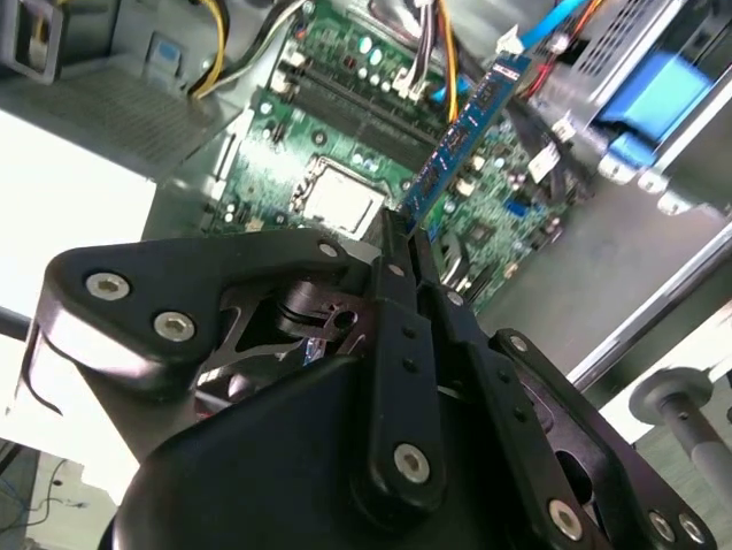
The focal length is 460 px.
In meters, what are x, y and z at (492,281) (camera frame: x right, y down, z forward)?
(0.109, 0.005, 0.394)

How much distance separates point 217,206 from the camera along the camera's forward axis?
372 millimetres

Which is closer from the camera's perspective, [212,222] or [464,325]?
[464,325]

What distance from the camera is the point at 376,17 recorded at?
30.1 cm

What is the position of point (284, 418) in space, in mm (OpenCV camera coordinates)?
(-13, 22, 71)

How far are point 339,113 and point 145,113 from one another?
12.8cm

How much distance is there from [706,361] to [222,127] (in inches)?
19.75

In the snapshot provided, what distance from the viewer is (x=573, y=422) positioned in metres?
0.103

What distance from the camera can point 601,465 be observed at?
9.5 cm

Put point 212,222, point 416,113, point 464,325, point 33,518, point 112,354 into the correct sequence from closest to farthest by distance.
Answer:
point 112,354 → point 464,325 → point 416,113 → point 212,222 → point 33,518

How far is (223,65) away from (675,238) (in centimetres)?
30.8

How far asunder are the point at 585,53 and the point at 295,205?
0.733ft

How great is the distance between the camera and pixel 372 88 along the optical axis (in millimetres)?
310

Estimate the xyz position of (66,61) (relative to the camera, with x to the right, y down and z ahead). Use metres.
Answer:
(-0.175, -0.124, 0.261)

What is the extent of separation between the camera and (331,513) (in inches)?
2.40

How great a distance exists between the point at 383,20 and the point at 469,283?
21.2cm

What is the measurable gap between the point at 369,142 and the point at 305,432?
0.290m

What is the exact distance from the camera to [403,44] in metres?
0.305

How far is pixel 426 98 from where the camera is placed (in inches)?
11.82

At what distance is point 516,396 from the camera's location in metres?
0.093

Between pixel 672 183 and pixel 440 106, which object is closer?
pixel 672 183

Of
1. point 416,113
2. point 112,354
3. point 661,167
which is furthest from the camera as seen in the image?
point 416,113

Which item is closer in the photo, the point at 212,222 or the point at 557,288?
the point at 557,288
